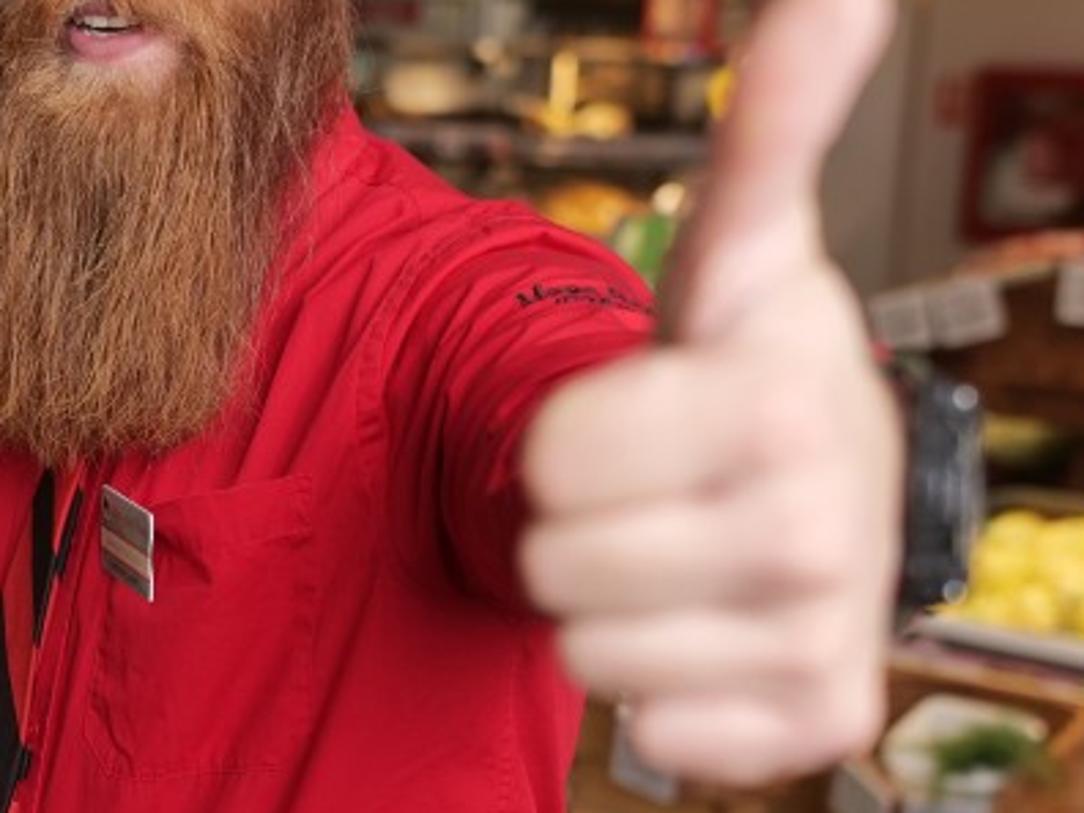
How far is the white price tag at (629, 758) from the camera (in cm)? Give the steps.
Edges: (612, 719), (677, 800)
Actual size ≈ 18.4 cm
Size in the image = sqrt((677 - 612)^2 + (800 - 719)^2) = 104 px
Focal length ≈ 2020 px
Depth = focal length * actual size / size in the image = 2020 * 18.4 / 104 = 357.4 cm
